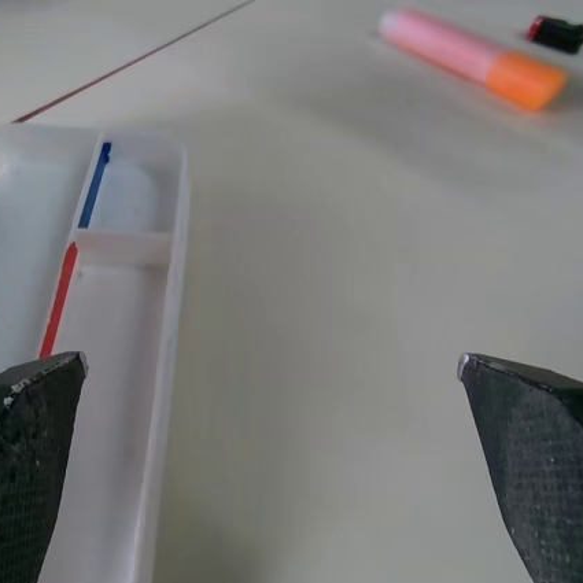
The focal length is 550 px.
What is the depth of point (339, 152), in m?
0.266
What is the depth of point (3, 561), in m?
0.066
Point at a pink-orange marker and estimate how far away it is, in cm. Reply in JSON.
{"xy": [516, 76], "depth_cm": 29.7}
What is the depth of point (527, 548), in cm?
8.0
